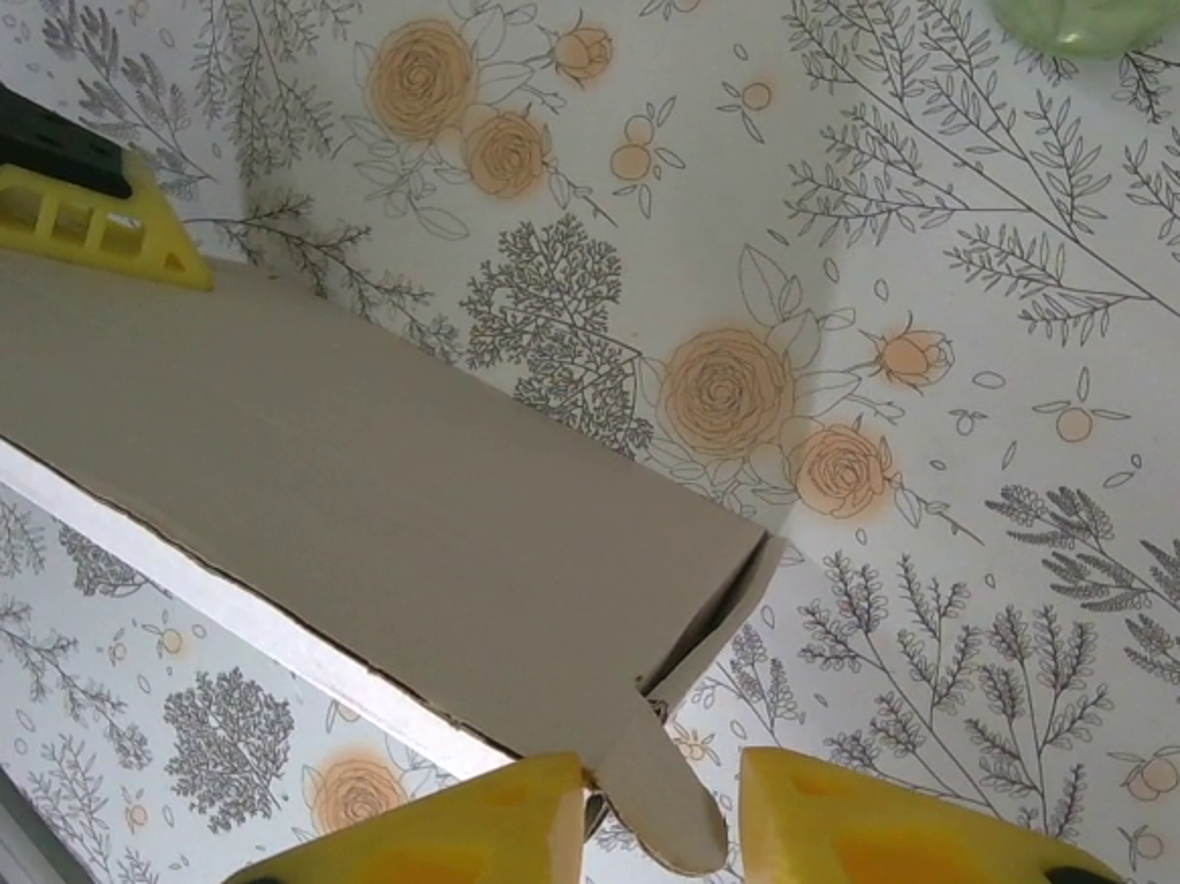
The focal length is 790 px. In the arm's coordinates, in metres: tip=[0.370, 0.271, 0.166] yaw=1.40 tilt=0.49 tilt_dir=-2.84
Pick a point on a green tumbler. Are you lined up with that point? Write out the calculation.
Green tumbler: pixel (1071, 31)
Where the gripper would land: (772, 599)
Offset right in the picture ≈ 0.078 m
Offset up in the picture ≈ 0.145 m
Picture right, in the arm's axes = (cos(yaw), sin(yaw)) = (cos(1.40), sin(1.40)) = (0.170, 0.985)
Picture up, in the arm's axes = (-sin(yaw), cos(yaw)) = (-0.985, 0.170)
Move = offset right × picture right + offset up × picture up = 0.078 × (0.170, 0.985) + 0.145 × (-0.985, 0.170) = (-0.130, 0.101) m
New position = tip + move = (0.370, 0.271) + (-0.130, 0.101) = (0.240, 0.372) m
Length of the move = √((-0.130)² + 0.101²) = 0.165 m
Lined up (within 0.02 m)? 0.165 ≥ 0.02, so no
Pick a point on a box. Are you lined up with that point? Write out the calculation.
Box: pixel (449, 558)
Where the gripper would land: (772, 599)
Offset right in the picture ≈ -0.045 m
Offset up in the picture ≈ 0.024 m
Picture right, in the arm's axes = (cos(yaw), sin(yaw)) = (cos(1.40), sin(1.40)) = (0.170, 0.985)
Picture up, in the arm's axes = (-sin(yaw), cos(yaw)) = (-0.985, 0.170)
Move = offset right × picture right + offset up × picture up = -0.045 × (0.170, 0.985) + 0.024 × (-0.985, 0.170) = (-0.031, -0.040) m
New position = tip + move = (0.370, 0.271) + (-0.031, -0.040) = (0.339, 0.231) m
Length of the move = √((-0.031)² + (-0.040)²) = 0.051 m
Lined up (within 0.02 m)? 0.051 ≥ 0.02, so no
